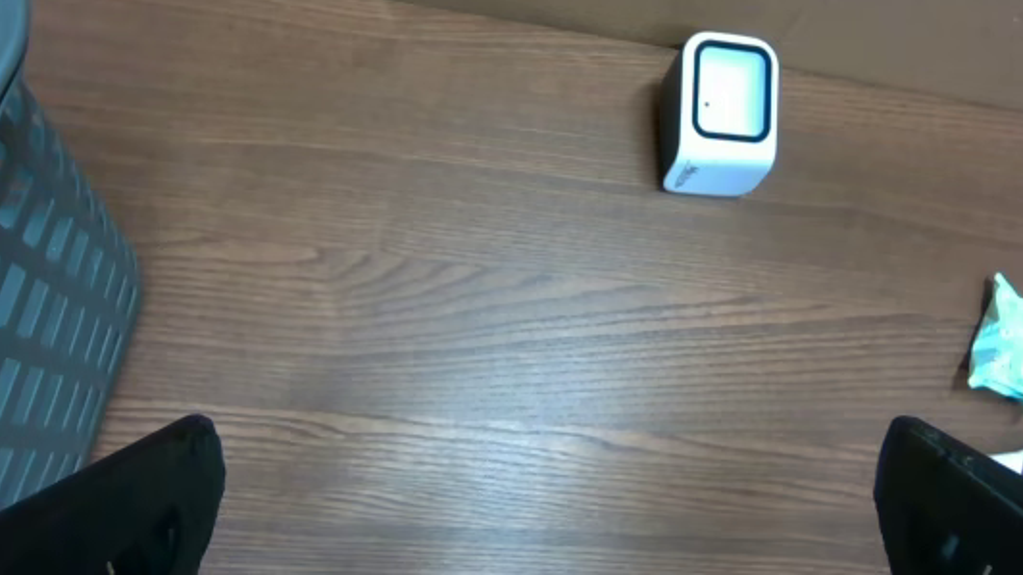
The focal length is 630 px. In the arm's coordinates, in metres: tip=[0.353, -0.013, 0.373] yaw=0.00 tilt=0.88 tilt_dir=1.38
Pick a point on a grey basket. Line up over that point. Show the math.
Grey basket: pixel (29, 277)
Going straight down, the gripper lands at: (416, 485)
Offset right in the picture ~ -0.192 m
Offset up in the picture ~ 0.084 m
Picture right, in the arm's axes = (cos(yaw), sin(yaw)) = (cos(0.00), sin(0.00)) = (1.000, 0.000)
Picture up, in the arm's axes = (-sin(yaw), cos(yaw)) = (0.000, 1.000)
Move = offset right * picture right + offset up * picture up = -0.192 * (1.000, 0.000) + 0.084 * (0.000, 1.000) = (-0.192, 0.084) m
Target = tip + move = (0.353, -0.013) + (-0.192, 0.084) = (0.161, 0.071) m
Distance to move = sqrt((-0.192)**2 + 0.084**2) = 0.210 m
Lined up before the move (within 0.02 m)? 0.210 >= 0.02, so no
